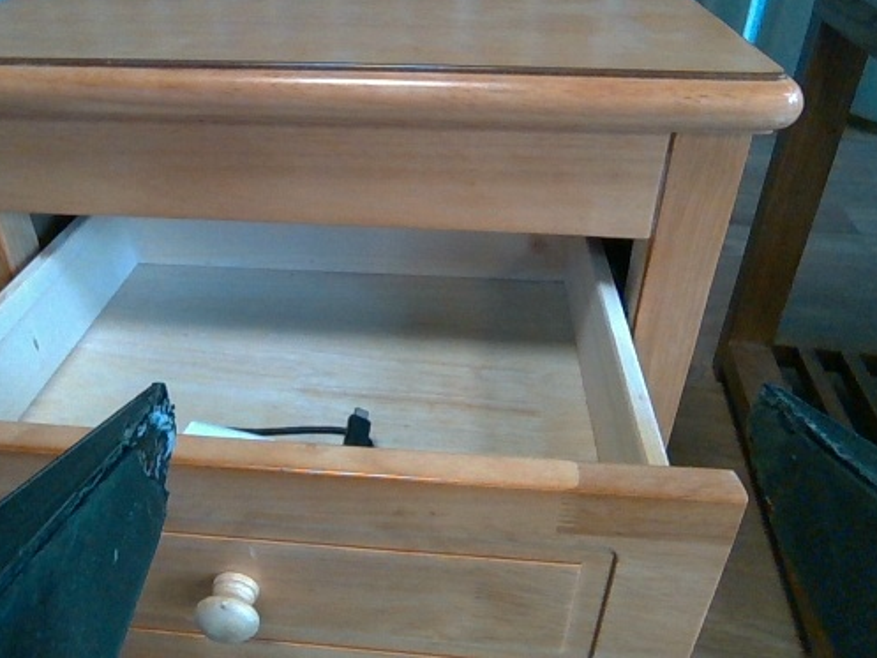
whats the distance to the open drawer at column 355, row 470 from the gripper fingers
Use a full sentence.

From the fingertips, the distance to the open drawer at column 355, row 470 comes to 154 mm.

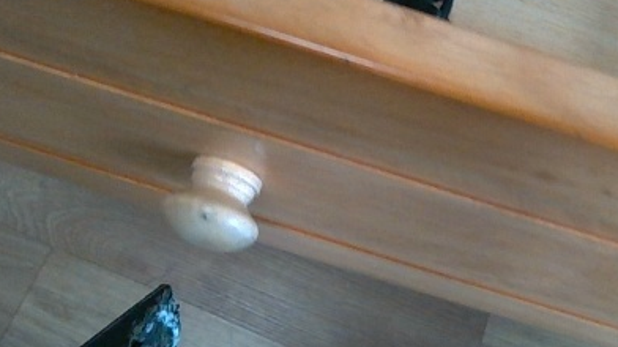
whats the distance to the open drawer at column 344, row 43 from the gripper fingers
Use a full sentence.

From the fingertips, the distance to the open drawer at column 344, row 43 comes to 43 mm.

